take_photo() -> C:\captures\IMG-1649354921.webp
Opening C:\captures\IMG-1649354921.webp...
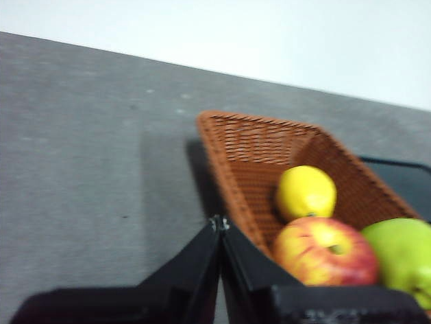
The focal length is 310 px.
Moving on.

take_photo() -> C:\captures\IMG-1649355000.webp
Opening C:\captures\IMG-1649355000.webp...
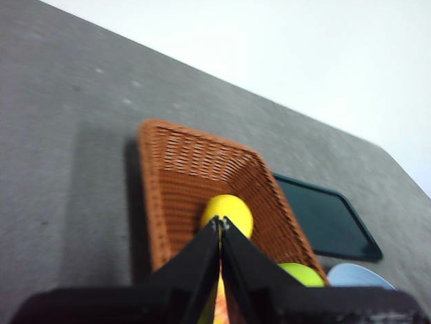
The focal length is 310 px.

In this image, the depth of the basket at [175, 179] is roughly 410 mm.
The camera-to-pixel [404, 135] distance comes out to 1146 mm.
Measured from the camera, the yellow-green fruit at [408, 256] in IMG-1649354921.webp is 220 mm away.
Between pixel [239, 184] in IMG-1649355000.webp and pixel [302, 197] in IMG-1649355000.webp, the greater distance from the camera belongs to pixel [302, 197] in IMG-1649355000.webp.
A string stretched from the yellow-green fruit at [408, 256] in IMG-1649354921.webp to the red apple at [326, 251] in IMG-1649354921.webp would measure 65 mm.
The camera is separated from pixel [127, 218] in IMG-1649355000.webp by 337 mm.
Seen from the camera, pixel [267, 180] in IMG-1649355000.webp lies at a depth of 432 mm.
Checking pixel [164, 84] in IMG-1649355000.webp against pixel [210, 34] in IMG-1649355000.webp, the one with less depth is pixel [164, 84] in IMG-1649355000.webp.
